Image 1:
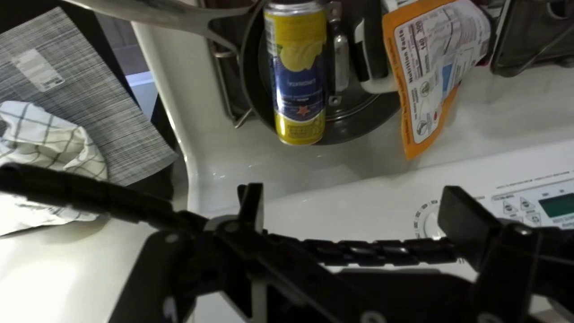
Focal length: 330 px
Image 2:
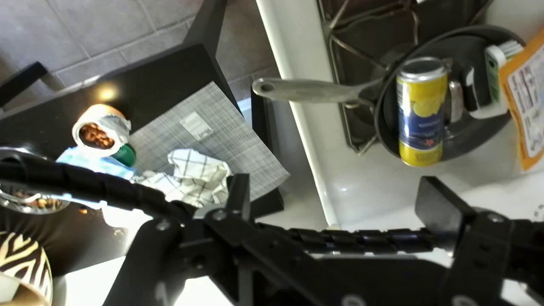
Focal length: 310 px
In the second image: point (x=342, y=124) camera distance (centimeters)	52
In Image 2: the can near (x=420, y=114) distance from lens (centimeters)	38
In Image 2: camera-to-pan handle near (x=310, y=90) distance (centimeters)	35
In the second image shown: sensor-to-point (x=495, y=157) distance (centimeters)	52
